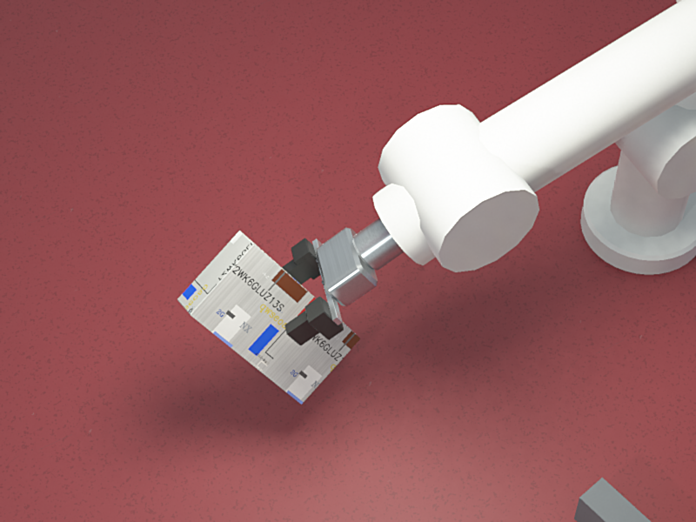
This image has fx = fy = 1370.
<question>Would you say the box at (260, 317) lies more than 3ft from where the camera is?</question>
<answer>Yes</answer>
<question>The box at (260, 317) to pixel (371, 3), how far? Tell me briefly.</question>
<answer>Roughly 2.1ft.</answer>
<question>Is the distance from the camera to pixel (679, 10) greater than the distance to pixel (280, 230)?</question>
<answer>No</answer>
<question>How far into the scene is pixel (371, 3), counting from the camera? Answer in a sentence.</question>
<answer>Pixel (371, 3) sits about 6.0ft away.</answer>
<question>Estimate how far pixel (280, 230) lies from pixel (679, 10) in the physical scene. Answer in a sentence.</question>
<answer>It comes to 1.7ft.</answer>
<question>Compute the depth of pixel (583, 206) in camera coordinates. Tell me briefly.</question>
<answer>Approximately 5.2ft.</answer>
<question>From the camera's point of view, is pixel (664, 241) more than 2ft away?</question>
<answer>Yes</answer>
